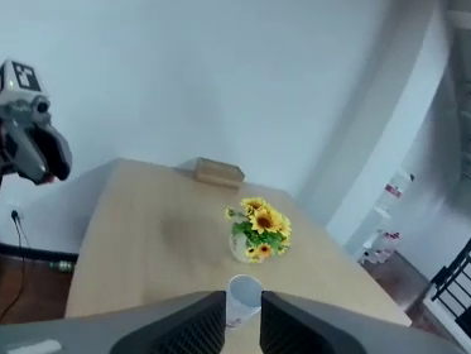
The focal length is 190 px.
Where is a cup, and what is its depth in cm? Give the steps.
Pixel: (248, 300)
Edge pixels: (244, 274), (244, 321)
Size in pixels = 321 − 274 = 47 px
Real size ≈ 9.0 cm
Depth = focal length × real size / size in pixels = 190 × 9.0 / 47 = 36.4 cm
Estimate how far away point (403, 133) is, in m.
1.033
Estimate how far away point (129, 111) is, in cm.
70.2
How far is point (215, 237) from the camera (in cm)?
59.3
